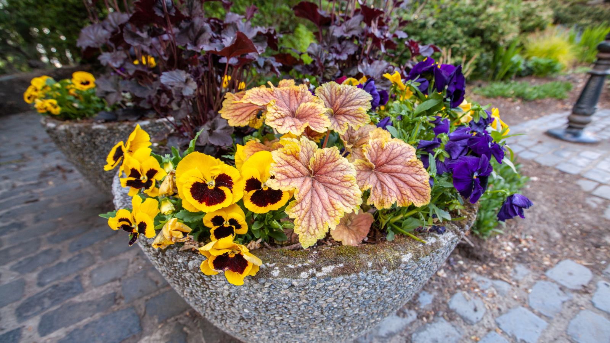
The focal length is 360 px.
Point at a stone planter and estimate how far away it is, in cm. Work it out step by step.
Pixel: (96, 143)
Edge pixels: (58, 147), (170, 130)
Size in pixels = √((170 − 58)² + (147 − 130)²) = 113 px
True size ≈ 22.6 cm
Depth = focal length × true size ÷ size in pixels = 360 × 22.6 ÷ 113 = 72.0 cm
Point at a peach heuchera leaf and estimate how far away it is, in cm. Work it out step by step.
Pixel: (314, 186)
Edge pixels: (294, 139), (331, 228)
Size in pixels = √((331 − 294)² + (228 − 139)²) = 96 px
True size ≈ 9.5 cm
Depth = focal length × true size ÷ size in pixels = 360 × 9.5 ÷ 96 = 35.6 cm
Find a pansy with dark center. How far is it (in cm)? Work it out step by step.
Pixel: (207, 183)
Edge pixels: (175, 173), (243, 194)
Size in pixels = √((243 − 175)² + (194 − 173)²) = 71 px
True size ≈ 7.2 cm
Depth = focal length × true size ÷ size in pixels = 360 × 7.2 ÷ 71 = 36.5 cm
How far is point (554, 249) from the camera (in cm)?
74.0
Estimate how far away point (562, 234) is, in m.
0.779
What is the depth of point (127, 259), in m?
0.713
